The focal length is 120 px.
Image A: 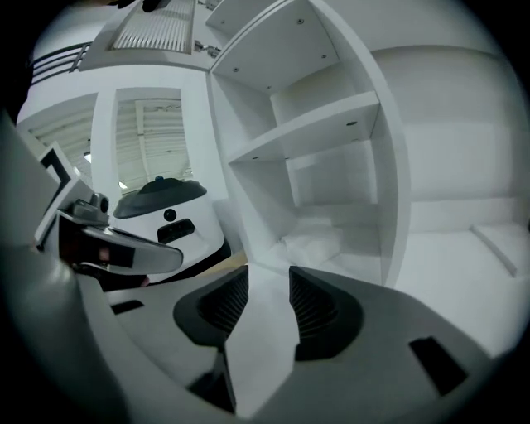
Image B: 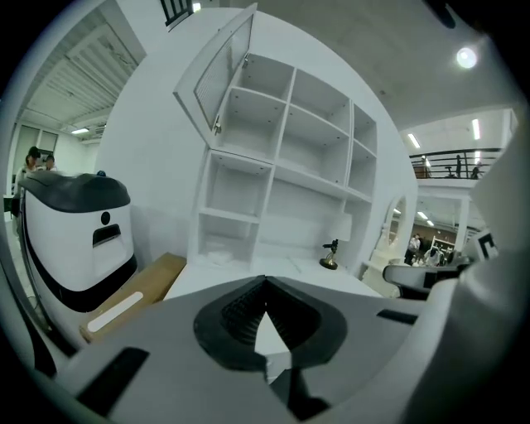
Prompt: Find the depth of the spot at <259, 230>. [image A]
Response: 31.4 cm

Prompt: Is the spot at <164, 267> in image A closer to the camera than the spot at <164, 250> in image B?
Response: Yes

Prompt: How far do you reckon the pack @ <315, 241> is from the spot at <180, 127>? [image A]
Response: 357.2 cm

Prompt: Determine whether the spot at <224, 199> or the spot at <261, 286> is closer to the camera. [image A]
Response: The spot at <261, 286>

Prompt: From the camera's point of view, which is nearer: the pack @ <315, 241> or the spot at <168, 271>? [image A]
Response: The spot at <168, 271>

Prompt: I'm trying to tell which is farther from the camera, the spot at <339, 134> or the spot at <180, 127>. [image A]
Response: The spot at <180, 127>

